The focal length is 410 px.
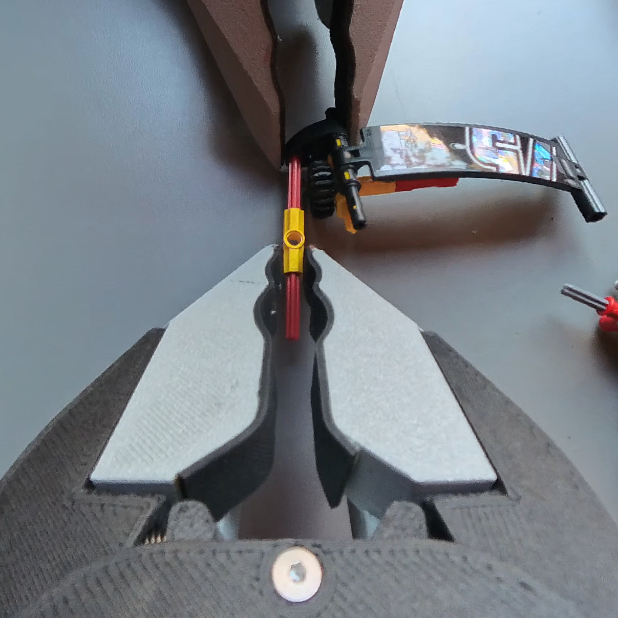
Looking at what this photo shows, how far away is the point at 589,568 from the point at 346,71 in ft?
0.48

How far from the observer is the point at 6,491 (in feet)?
0.20

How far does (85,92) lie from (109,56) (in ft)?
0.06

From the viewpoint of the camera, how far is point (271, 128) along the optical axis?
0.14m

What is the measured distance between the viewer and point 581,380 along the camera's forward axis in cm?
16.4

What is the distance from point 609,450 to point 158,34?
0.25 meters

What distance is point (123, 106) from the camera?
165 mm

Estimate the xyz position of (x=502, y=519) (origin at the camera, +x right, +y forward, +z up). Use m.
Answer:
(0.028, 0.062, -0.030)

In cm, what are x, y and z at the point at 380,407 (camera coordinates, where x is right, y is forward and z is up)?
(1.3, 7.8, -1.8)

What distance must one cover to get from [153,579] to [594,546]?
0.06m

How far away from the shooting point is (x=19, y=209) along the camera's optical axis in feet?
0.51

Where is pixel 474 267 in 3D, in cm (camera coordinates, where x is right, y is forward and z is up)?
(6.7, 16.8, 1.8)

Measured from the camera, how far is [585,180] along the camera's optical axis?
6.13 inches

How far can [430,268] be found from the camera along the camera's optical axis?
0.17 metres

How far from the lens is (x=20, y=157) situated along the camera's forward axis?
15.8cm

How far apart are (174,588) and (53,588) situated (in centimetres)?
1.7

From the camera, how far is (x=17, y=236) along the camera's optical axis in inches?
6.06
